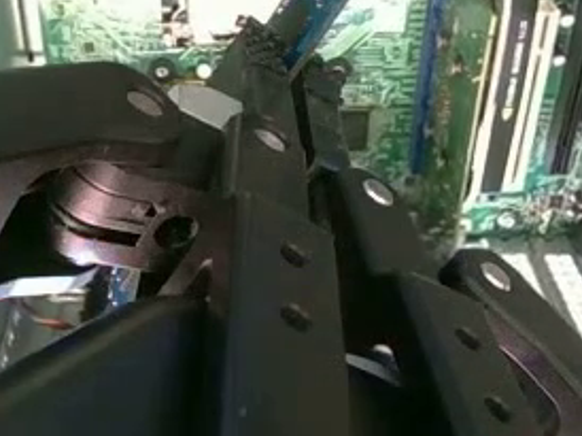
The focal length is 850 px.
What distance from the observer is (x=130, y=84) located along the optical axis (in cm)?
11.7

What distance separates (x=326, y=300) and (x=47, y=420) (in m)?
0.033

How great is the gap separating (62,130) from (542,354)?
6.5cm

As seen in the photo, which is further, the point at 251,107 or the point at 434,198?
the point at 434,198

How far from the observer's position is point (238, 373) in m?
0.075

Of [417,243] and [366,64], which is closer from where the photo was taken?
[417,243]

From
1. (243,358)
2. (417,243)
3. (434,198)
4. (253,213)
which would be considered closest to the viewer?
(243,358)

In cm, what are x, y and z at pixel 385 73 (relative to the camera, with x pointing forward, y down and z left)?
(36.0, -6.2, -4.0)

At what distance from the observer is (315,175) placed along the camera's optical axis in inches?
5.04

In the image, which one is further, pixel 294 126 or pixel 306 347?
pixel 294 126

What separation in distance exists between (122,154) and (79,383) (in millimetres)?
43

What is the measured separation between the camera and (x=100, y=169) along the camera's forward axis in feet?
0.357

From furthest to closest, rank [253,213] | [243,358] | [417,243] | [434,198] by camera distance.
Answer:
[434,198], [417,243], [253,213], [243,358]

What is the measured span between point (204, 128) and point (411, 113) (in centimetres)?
25.6

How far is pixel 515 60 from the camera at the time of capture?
28.0cm

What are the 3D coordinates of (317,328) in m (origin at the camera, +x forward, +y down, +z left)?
(0.085, 0.011, -0.002)

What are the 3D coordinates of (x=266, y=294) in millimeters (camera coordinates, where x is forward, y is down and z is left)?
(86, 8, 3)

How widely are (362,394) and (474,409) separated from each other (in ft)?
0.040

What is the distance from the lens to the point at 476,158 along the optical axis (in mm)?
302

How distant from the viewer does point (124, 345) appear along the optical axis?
79mm

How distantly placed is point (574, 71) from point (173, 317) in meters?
0.308

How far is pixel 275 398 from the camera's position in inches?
2.92

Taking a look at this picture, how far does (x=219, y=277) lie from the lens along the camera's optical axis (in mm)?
89
